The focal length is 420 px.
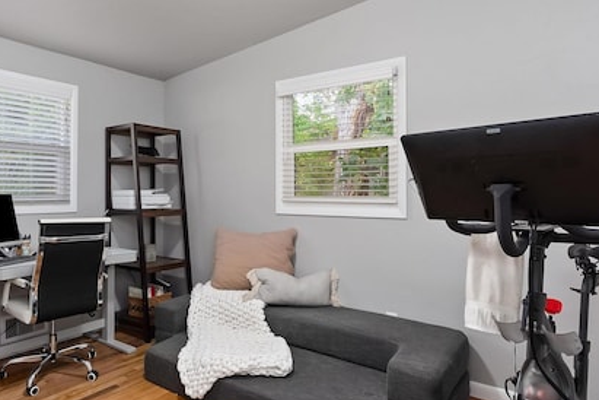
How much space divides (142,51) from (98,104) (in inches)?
26.0

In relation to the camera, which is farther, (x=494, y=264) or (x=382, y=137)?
(x=382, y=137)

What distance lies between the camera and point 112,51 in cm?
334

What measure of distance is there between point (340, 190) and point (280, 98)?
918 millimetres

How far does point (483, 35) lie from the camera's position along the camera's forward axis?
8.57 ft

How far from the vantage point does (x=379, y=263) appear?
299cm

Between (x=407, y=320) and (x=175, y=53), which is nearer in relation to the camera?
(x=407, y=320)

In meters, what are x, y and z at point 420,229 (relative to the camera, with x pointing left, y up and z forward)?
(-0.76, -0.19, 2.82)

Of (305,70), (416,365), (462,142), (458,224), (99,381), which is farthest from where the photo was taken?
(305,70)

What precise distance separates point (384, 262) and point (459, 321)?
573mm

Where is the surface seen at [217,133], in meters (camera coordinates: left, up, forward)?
(0.77, 0.62, 3.81)

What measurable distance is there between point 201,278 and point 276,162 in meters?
1.38

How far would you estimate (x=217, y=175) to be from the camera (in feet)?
12.6

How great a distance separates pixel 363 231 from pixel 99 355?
2197mm

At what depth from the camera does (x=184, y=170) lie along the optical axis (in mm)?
4045

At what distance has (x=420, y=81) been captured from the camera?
2.82 meters

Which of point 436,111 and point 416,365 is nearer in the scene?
point 416,365

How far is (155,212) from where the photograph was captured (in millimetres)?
3593

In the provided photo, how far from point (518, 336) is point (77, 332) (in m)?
3.11

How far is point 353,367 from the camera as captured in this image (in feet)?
8.46

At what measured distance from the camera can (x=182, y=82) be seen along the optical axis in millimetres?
4070

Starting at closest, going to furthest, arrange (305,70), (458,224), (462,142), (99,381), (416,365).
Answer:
(462,142) < (458,224) < (416,365) < (99,381) < (305,70)

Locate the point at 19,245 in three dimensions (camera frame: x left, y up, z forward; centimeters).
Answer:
(206, -34, 284)
